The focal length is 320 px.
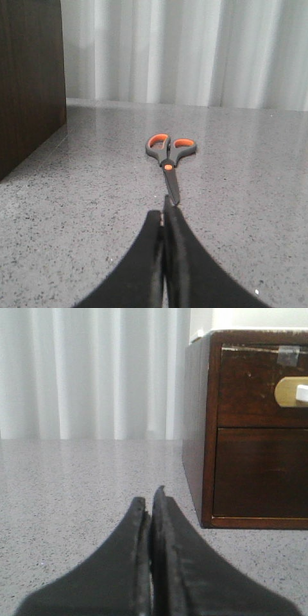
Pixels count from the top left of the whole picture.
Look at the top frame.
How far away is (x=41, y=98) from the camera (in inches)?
18.07

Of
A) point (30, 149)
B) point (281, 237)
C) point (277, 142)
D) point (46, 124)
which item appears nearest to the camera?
point (281, 237)

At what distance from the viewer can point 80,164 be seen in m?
0.421

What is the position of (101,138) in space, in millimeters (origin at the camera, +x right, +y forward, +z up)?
(-87, 518, 26)

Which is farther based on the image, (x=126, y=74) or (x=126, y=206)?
(x=126, y=74)

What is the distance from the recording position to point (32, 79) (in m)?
0.425

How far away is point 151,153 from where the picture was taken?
452 mm

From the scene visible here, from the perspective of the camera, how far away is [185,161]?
0.447 metres

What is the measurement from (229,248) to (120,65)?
1.872 ft

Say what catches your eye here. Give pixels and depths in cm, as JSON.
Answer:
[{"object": "scissors", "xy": [169, 153], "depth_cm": 45.7}]

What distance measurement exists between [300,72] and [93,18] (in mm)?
493

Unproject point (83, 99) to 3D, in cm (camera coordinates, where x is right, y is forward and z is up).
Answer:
(-17.2, 77.3, 13.3)

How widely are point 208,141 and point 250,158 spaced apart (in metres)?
0.086

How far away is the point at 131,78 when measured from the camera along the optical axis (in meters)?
0.758

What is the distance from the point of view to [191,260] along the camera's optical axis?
0.079 metres

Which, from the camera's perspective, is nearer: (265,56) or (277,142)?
(277,142)

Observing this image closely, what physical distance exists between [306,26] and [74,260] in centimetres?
69.9

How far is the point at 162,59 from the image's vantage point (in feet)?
2.413
